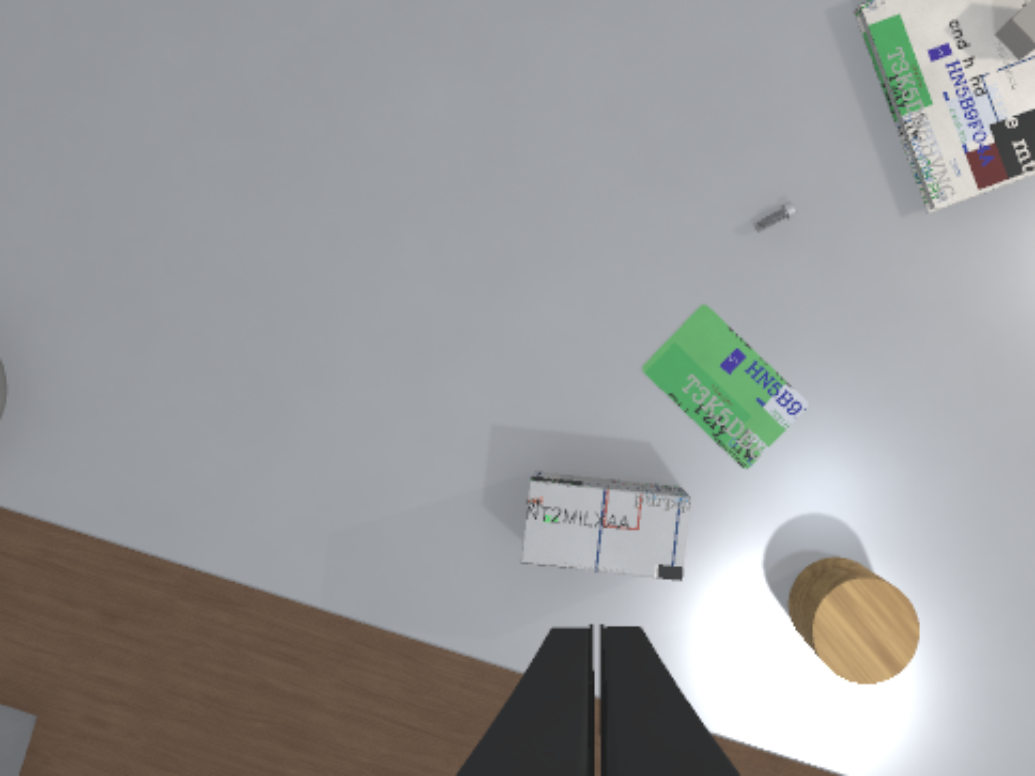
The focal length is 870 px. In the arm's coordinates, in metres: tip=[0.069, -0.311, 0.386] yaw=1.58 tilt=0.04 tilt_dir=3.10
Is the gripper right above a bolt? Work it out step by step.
Bolt: pixel (777, 216)
Spot straight below the gripper: (594, 487)
Error right in the image ≈ 0.106 m
Error up in the image ≈ 0.150 m
Image right, in the arm's axes = (cos(yaw), sin(yaw)) = (cos(1.58), sin(1.58)) = (-0.009, 1.000)
Image up, in the arm's axes = (-sin(yaw), cos(yaw)) = (-1.000, -0.009)
Move = error right × image right + error up × image up = 0.106 × (-0.009, 1.000) + 0.150 × (-1.000, -0.009) = (-0.151, 0.105) m
Goal = tip + move = (0.069, -0.311) + (-0.151, 0.105) = (-0.082, -0.206) m
Distance to move = √((-0.151)² + 0.105²) = 0.184 m
Lined up (within 0.02 m)? 0.184 ≥ 0.02, so no
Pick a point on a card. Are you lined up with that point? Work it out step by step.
Card: pixel (725, 385)
Spot straight below the gripper: (594, 487)
Error right in the image ≈ 0.077 m
Error up in the image ≈ 0.053 m
Image right, in the arm's axes = (cos(yaw), sin(yaw)) = (cos(1.58), sin(1.58)) = (-0.009, 1.000)
Image up, in the arm's axes = (-sin(yaw), cos(yaw)) = (-1.000, -0.009)
Move = error right × image right + error up × image up = 0.077 × (-0.009, 1.000) + 0.053 × (-1.000, -0.009) = (-0.054, 0.077) m
Goal = tip + move = (0.069, -0.311) + (-0.054, 0.077) = (0.015, -0.234) m
Distance to move = √((-0.054)² + 0.077²) = 0.094 m
Lined up (within 0.02 m)? 0.094 ≥ 0.02, so no
